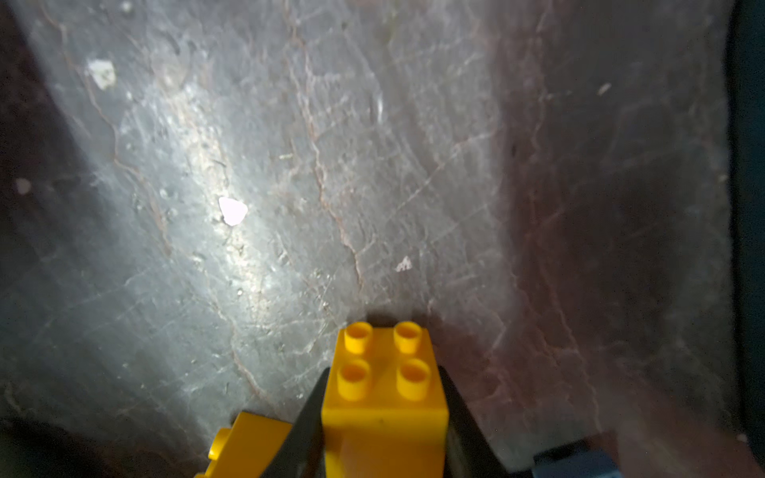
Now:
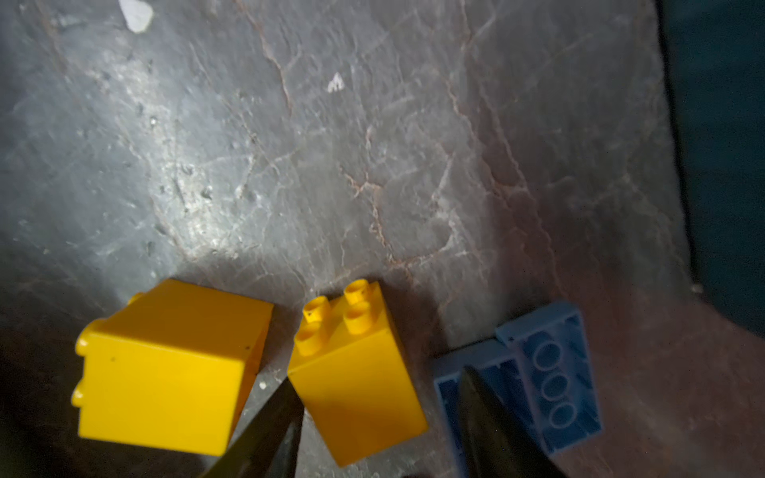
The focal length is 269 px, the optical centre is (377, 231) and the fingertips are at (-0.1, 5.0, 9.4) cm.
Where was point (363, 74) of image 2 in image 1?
[431, 257]
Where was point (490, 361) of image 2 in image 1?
out of view
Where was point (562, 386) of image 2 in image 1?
out of view
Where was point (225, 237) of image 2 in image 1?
[293, 381]
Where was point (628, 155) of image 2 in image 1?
[684, 324]
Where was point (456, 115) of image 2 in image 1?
[515, 290]
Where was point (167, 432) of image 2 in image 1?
out of view
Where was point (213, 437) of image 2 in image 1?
out of view
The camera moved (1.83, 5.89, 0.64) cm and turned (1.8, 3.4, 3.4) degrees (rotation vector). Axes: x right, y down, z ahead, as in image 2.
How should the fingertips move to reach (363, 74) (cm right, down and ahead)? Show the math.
Same point in image 1: (431, 257)
Lens distortion: small
Corrected for the turn = (431, 257) rotated by (-1.8, -3.4, -3.4) degrees = (416, 262)
Shift in y = 262 - 74 = 188 px
Pixels from centre = 262 - 231 = 31 px
Depth = (focal length * move down - pixels from centre * move ahead) / shift = (269 * 5.89 - 31 * 0.64) / 188 = (1584.41 - 19.84) / 188 = 1564.57 / 188 = 8.3 cm
Right of the camera ≈ -0.4 cm
Down from the camera ≈ -4.6 cm
Offset = (right, down, depth) - fingertips = (-0.4, -4.6, 8.3) - (-0.1, 5.0, 9.4) = (-0.3, -9.6, -1.1) cm
If I closed now, would that point be between the fingertips? no
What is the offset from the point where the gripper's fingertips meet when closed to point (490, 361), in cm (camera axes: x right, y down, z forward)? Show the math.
Same point in image 1: out of view, so can't triangulate
Estimated depth ≈ 10.6 cm
Right of the camera ≈ 4.5 cm
Down from the camera ≈ 4.8 cm
Offset = (right, down, depth) - fingertips = (4.5, 4.8, 10.6) - (-0.1, 5.0, 9.4) = (4.6, -0.2, 1.2) cm
If I closed now, would that point be between the fingertips? maybe
